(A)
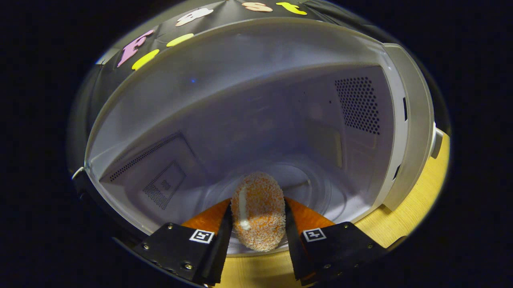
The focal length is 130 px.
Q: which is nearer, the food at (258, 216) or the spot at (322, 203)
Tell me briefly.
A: The food at (258, 216) is the nearer one.
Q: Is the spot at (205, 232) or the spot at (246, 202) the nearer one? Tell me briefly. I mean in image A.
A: The spot at (205, 232), it seems.
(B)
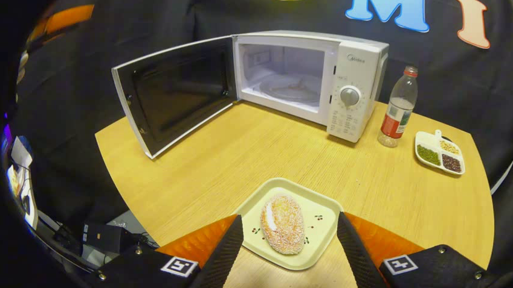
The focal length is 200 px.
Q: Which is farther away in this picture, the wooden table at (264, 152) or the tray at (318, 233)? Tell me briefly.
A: The wooden table is the farther one.
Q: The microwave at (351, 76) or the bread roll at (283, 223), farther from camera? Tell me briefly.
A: The microwave.
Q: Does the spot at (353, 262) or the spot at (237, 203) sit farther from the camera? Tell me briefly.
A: The spot at (237, 203) lies farther out.
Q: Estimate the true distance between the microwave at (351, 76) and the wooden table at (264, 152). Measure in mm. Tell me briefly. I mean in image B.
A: About 256 mm apart.
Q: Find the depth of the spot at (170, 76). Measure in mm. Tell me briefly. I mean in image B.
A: About 371 mm.
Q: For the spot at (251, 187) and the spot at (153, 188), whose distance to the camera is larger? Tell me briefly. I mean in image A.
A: Farther: the spot at (153, 188)
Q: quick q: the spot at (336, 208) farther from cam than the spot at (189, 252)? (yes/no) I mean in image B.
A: yes
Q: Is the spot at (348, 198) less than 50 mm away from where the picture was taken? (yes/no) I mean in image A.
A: no
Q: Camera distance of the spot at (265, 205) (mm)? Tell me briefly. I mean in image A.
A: It's 105 mm away.
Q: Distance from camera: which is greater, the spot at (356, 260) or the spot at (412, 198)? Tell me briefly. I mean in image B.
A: Looks like the spot at (412, 198).
